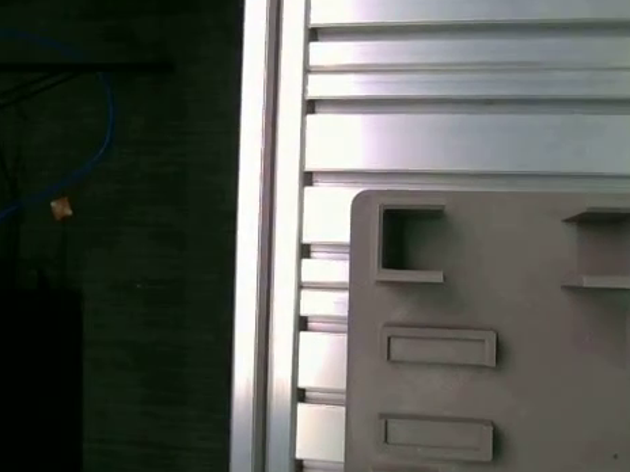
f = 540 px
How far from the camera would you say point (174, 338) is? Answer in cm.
It's 114.3 cm away.
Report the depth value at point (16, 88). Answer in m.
I'd estimate 1.223 m.
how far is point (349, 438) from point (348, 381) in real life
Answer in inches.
My estimate is 1.2 in.
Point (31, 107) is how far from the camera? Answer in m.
Depth: 1.233 m.
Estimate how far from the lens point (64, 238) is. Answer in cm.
I'd estimate 120.3 cm.
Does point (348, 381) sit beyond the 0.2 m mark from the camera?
yes
